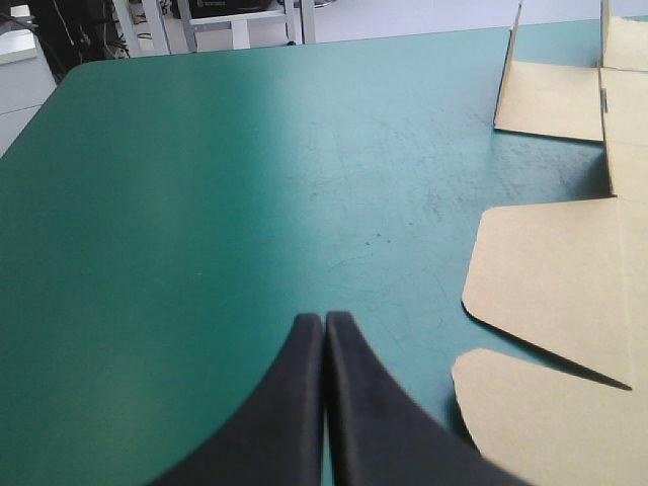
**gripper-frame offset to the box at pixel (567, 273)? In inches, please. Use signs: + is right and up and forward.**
(6.9, -3.6, 8.5)

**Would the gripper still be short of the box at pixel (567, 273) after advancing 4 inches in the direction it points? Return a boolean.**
True

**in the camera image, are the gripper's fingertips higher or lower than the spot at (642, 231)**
Lower

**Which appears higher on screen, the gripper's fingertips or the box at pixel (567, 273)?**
The box at pixel (567, 273)

